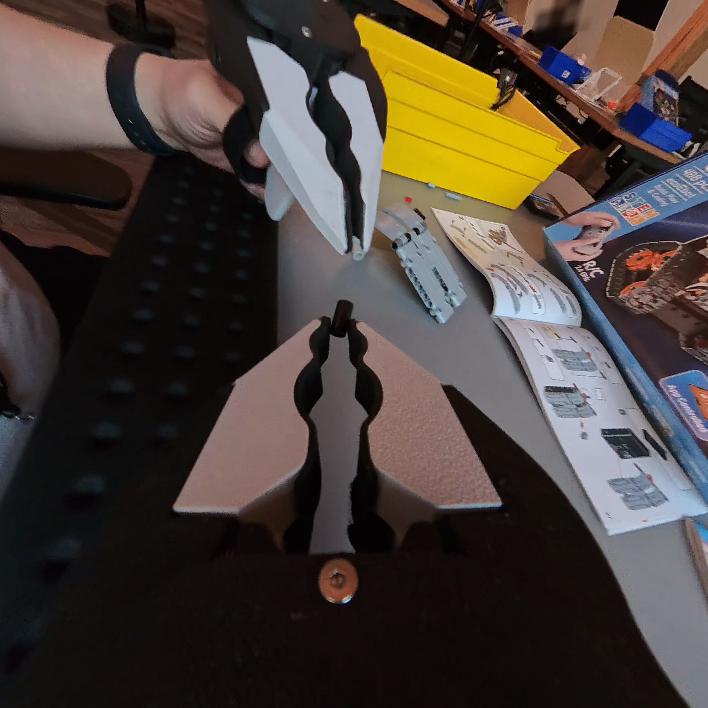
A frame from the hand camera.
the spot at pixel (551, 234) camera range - 401 millimetres
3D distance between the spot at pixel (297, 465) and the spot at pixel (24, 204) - 1524 millimetres
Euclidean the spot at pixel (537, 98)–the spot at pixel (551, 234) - 2799 millimetres
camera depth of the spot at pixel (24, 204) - 1038 millimetres
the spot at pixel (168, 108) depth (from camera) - 200 millimetres
